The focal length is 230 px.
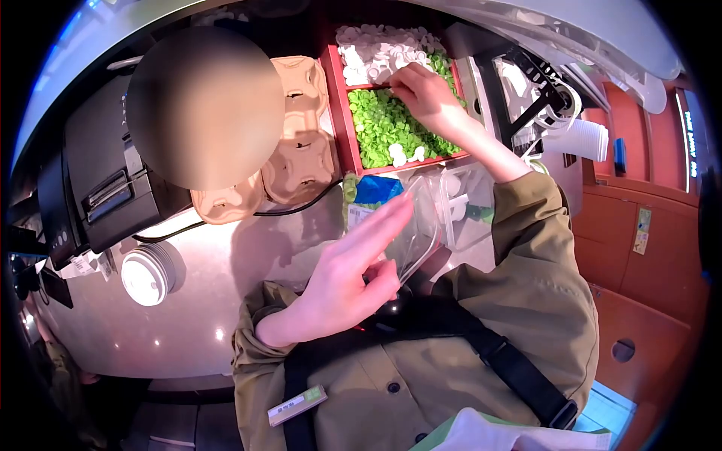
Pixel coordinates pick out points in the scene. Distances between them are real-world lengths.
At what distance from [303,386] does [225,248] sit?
0.220 m

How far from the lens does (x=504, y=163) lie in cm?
24.1

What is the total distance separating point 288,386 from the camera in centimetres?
20.5

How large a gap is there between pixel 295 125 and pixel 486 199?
33.9 centimetres

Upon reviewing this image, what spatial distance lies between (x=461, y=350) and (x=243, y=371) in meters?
0.287

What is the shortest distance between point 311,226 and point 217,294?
19.3 cm

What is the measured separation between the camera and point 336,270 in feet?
0.521

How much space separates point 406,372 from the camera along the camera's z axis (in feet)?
0.641

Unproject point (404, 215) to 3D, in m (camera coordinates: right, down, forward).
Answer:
(0.031, -0.009, 0.176)

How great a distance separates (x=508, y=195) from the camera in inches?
10.54

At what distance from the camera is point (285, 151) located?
0.830 ft

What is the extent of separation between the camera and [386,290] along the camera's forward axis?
0.175 m

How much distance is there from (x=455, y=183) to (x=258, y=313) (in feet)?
1.259

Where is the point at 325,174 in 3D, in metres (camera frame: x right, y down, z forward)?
(-0.048, -0.065, 0.280)

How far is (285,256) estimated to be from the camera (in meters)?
0.342

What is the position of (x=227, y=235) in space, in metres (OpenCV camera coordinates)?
(-0.200, 0.013, 0.297)

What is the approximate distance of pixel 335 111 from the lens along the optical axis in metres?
0.311
